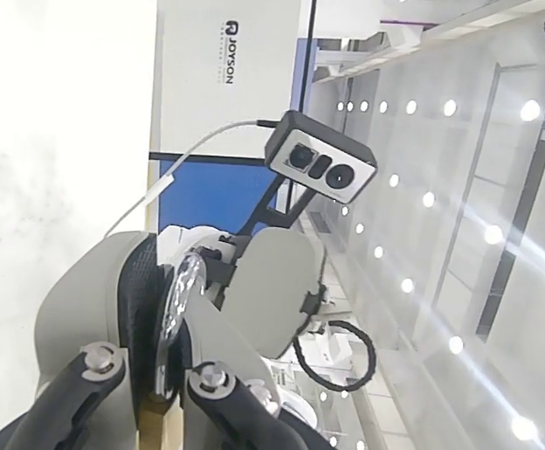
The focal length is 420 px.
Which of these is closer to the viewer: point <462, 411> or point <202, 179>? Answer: Point <202, 179>.
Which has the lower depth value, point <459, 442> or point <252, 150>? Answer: Point <252, 150>.
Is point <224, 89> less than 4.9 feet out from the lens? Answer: No.
